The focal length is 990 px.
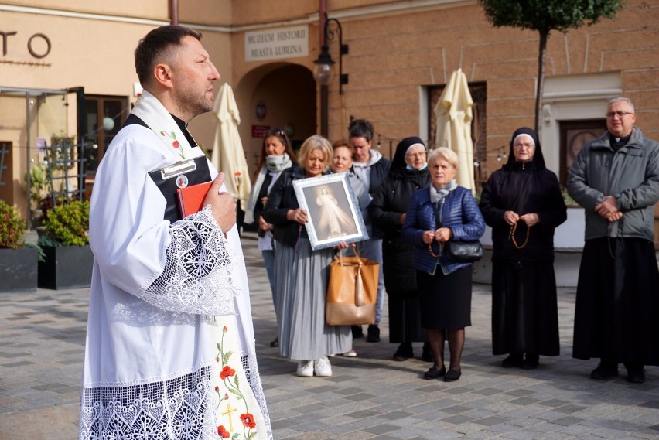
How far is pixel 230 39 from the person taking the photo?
25.3m

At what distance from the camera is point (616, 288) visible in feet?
23.4

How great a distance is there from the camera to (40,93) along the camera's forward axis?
72.8 ft

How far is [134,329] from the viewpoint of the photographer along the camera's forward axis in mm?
2980

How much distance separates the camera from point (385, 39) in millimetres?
21672

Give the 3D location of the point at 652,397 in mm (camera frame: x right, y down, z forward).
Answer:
(2112, 1163, 6496)

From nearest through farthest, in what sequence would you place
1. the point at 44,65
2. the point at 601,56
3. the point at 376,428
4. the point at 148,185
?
the point at 148,185
the point at 376,428
the point at 601,56
the point at 44,65

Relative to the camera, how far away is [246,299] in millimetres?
3287

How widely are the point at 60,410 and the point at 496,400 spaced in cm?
272

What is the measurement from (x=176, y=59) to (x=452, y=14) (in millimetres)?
17897

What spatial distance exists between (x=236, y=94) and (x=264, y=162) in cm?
1694

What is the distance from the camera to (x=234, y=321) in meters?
3.23

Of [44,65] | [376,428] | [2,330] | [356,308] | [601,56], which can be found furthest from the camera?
[44,65]

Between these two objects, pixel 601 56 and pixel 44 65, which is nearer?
pixel 601 56

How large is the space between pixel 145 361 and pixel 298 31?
21.3 metres

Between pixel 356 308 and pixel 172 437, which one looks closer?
pixel 172 437

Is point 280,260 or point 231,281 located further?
point 280,260

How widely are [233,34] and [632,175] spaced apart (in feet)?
63.0

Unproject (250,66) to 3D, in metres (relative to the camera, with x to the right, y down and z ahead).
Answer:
(-1.97, -3.85, 24.88)

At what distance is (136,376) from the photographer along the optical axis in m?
2.99

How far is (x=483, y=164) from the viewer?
19.8 m

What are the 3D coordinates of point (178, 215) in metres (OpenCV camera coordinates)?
(-0.47, -0.01, 3.06)

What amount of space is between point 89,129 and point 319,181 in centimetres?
1703
